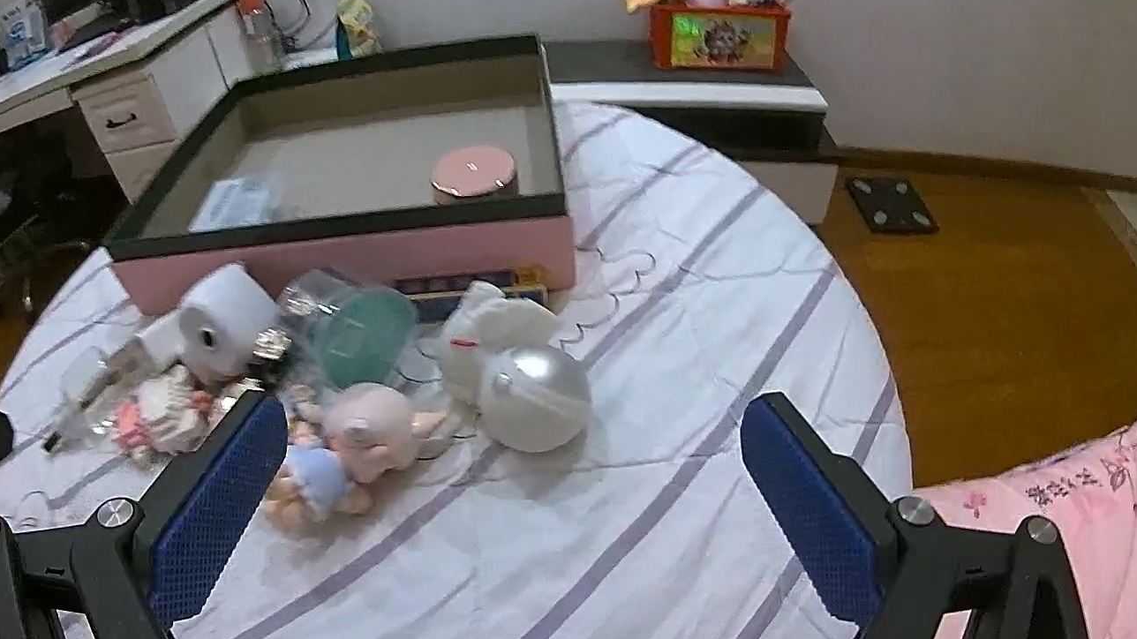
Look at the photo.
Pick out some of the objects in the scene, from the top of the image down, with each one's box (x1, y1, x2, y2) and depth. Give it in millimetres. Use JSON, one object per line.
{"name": "red toy box", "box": [650, 3, 792, 71], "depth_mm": 1129}
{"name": "pink and black box", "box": [106, 35, 575, 315], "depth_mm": 404}
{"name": "pink round tin", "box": [432, 145, 516, 203], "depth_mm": 276}
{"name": "black bathroom scale", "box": [845, 177, 938, 234], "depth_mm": 1327}
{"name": "white paper roll", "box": [178, 264, 279, 382], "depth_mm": 224}
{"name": "silver ball", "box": [478, 346, 591, 453], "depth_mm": 193}
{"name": "small doll", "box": [114, 365, 215, 465], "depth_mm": 216}
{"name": "small doll", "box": [277, 382, 323, 444], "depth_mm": 212}
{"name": "pink pig plush toy", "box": [266, 384, 445, 530], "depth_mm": 194}

